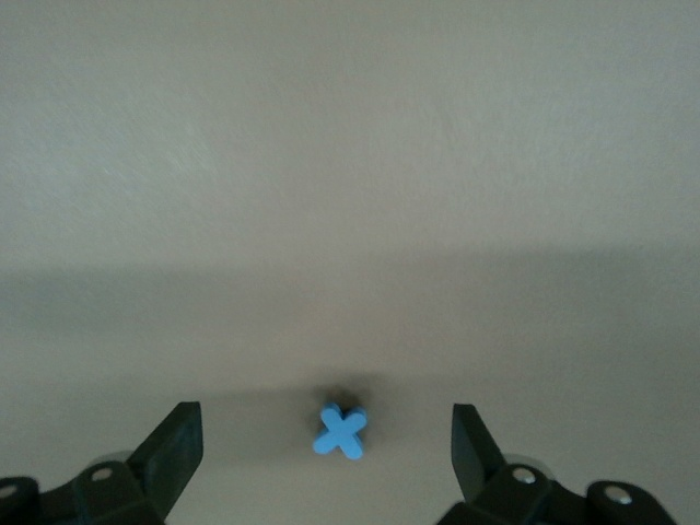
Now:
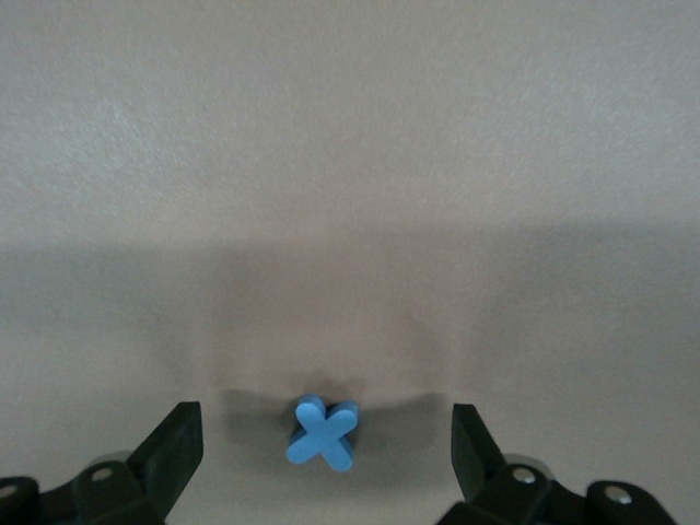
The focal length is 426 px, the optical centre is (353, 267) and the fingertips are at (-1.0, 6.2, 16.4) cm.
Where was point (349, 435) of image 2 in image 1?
[360, 432]
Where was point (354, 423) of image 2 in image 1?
[365, 423]
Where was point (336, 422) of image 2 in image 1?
[350, 422]
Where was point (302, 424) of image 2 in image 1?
[325, 424]
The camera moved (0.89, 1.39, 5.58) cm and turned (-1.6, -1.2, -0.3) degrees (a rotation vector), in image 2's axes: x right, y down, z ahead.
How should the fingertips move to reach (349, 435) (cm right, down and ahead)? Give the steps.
In image 1: (360, 432)
Lens distortion: small
Corrected for the turn = (360, 432) rotated by (1.6, 1.2, 0.3) degrees = (368, 419)
Disparity in x = 368 - 349 = 19 px
Pixels from centre = 368 - 353 = 15 px
Depth = (focal length * move right - pixels from centre * move ahead) / disparity = (426 * 0.89 - 15 * 5.58) / 19 = (379.14 - 83.7) / 19 = 295.44 / 19 = 15.5 cm
Right of the camera = (x - centre x) * depth / focal length = (349 - 353) * 15.5 / 426 = -0.1 cm
Down from the camera = (y - centre y) * depth / focal length = (435 - 267) * 15.5 / 426 = 6.1 cm
From the fingertips = (right, down, depth) - fingertips = (-0.1, 6.1, 15.5) - (-1.0, 6.2, 16.4) = (0.9, -0.1, -0.9) cm
Between the fingers? yes
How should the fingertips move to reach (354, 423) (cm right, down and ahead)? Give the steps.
In image 1: (365, 423)
Lens distortion: small
Corrected for the turn = (365, 423) rotated by (1.6, 1.2, 0.3) degrees = (373, 410)
Disparity in x = 373 - 354 = 19 px
Pixels from centre = 373 - 353 = 20 px
Depth = (focal length * move right - pixels from centre * move ahead) / disparity = (426 * 0.89 - 20 * 5.58) / 19 = (379.14 - 111.6) / 19 = 267.54 / 19 = 14.1 cm
Right of the camera = (x - centre x) * depth / focal length = (354 - 353) * 14.1 / 426 = 0.0 cm
Down from the camera = (y - centre y) * depth / focal length = (423 - 267) * 14.1 / 426 = 5.2 cm
From the fingertips = (right, down, depth) - fingertips = (0.0, 5.2, 14.1) - (-1.0, 6.2, 16.4) = (1.0, -1.0, -2.3) cm
Between the fingers? maybe
